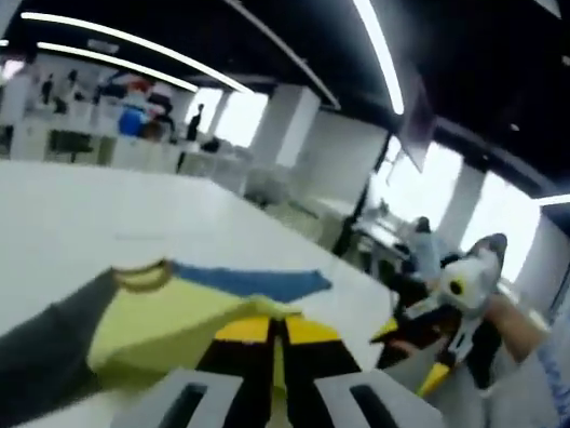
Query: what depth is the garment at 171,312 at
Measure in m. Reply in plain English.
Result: From the viewpoint of this photo, the garment at 171,312 is 0.316 m away.
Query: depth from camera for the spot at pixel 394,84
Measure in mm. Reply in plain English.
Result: Measured from the camera, the spot at pixel 394,84 is 2487 mm away.
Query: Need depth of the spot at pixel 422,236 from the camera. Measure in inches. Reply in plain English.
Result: Relative to the camera, the spot at pixel 422,236 sits at a depth of 102.4 in.
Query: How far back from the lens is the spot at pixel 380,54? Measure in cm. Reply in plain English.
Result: From the lens, the spot at pixel 380,54 is about 195.3 cm away.
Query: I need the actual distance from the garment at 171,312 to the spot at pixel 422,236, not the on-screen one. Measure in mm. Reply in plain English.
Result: The segment joining the garment at 171,312 and the spot at pixel 422,236 has a length of 3027 mm.
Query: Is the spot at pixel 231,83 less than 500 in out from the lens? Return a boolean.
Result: true
